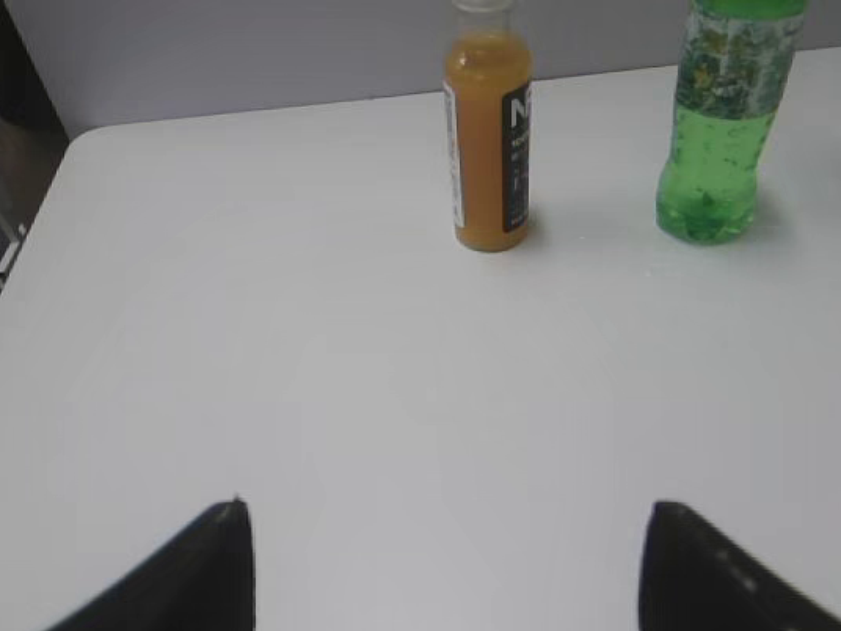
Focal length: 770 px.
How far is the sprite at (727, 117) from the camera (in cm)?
39.7
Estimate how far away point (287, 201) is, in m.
0.525
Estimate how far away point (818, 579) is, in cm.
32.4
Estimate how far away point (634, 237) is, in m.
0.484
